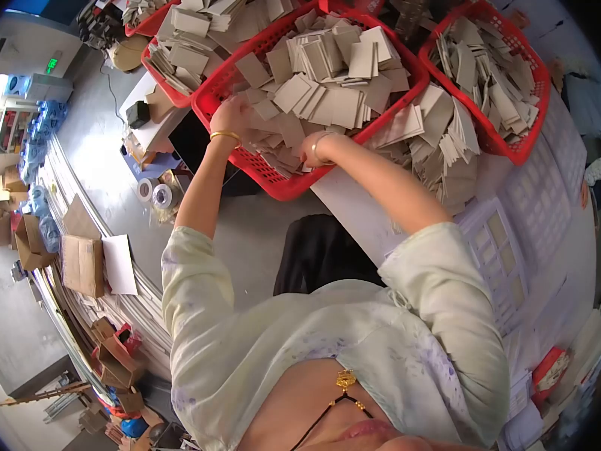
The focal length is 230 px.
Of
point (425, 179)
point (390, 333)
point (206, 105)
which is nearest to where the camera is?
point (390, 333)

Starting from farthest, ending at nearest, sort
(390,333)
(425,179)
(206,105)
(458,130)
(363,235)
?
1. (363,235)
2. (425,179)
3. (206,105)
4. (458,130)
5. (390,333)

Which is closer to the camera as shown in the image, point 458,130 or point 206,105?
point 458,130

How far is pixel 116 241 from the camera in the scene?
5.116ft

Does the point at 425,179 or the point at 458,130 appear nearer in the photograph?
the point at 458,130

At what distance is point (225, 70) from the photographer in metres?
0.438

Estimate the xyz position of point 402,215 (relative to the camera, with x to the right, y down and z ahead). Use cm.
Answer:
(14.2, -1.4, 30.0)

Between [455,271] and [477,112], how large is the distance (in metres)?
0.408

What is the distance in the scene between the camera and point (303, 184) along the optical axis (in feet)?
1.526

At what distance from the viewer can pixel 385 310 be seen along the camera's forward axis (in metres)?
0.300

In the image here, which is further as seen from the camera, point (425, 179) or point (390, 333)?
point (425, 179)

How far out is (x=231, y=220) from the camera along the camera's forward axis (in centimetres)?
151.3

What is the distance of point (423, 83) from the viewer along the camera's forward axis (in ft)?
1.283

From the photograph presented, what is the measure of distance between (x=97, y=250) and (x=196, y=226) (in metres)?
2.024

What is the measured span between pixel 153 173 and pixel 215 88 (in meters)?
1.137

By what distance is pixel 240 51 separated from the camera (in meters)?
0.420

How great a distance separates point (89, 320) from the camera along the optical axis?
62.00 inches

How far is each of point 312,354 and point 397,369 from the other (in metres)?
0.103

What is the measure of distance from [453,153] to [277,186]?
0.380m

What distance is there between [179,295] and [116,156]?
77.85 inches

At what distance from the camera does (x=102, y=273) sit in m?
1.533

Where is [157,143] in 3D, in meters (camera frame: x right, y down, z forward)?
(-0.811, -0.474, 1.079)

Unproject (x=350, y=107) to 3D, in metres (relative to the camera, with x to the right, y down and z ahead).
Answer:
(0.112, -0.256, 0.448)
